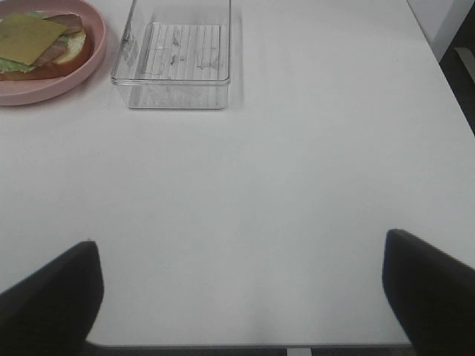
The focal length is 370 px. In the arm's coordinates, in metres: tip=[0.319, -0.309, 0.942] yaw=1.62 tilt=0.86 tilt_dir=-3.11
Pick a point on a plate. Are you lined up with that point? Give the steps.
Plate: pixel (20, 92)
Spot straight below the gripper: (227, 326)
Offset right in the image ≈ -0.235 m
Offset up in the image ≈ 0.246 m
Image right, in the arm's axes = (cos(yaw), sin(yaw)) = (cos(1.62), sin(1.62)) = (-0.049, 0.999)
Image up, in the arm's axes = (-sin(yaw), cos(yaw)) = (-0.999, -0.049)
Move = offset right · image right + offset up · image up = -0.235 · (-0.049, 0.999) + 0.246 · (-0.999, -0.049) = (-0.234, -0.247) m
Goal = tip + move = (0.319, -0.309) + (-0.234, -0.247) = (0.085, -0.556) m
Length of the move = √((-0.234)² + (-0.247)²) = 0.340 m
Lined up (within 0.02 m)? 0.340 ≥ 0.02, so no
